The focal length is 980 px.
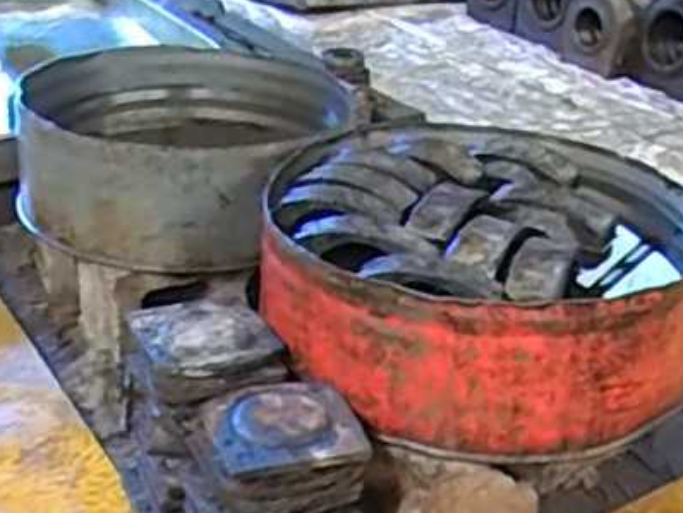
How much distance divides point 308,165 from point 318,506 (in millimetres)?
469

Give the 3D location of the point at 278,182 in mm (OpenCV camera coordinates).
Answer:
(-81, -96, 1259)

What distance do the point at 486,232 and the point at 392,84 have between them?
1.49 metres

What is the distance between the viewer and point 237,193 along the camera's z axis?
1359mm

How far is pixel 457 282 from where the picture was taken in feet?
3.52

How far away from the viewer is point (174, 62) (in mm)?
1604

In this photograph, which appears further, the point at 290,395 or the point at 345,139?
the point at 345,139

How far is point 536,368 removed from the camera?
1040mm

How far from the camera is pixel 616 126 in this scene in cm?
253.0

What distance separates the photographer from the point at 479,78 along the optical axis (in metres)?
2.69

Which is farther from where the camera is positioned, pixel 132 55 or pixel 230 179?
pixel 132 55

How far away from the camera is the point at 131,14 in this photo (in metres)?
2.08

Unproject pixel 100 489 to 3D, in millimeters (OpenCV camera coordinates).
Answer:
(-315, 305, 1281)

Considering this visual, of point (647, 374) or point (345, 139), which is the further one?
point (345, 139)

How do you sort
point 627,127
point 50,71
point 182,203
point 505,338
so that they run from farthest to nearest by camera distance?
point 627,127 → point 50,71 → point 182,203 → point 505,338

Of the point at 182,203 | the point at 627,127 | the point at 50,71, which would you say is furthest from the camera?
the point at 627,127

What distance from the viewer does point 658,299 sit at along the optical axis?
1061 millimetres

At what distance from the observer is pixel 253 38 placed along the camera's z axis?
8.228 ft

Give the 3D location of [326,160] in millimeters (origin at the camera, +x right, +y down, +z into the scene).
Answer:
(-20, -130, 1320)

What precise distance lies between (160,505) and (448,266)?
17.70 inches

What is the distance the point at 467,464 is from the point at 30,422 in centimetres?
64.6

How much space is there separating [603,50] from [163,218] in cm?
183.7

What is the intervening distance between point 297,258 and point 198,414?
0.20 m
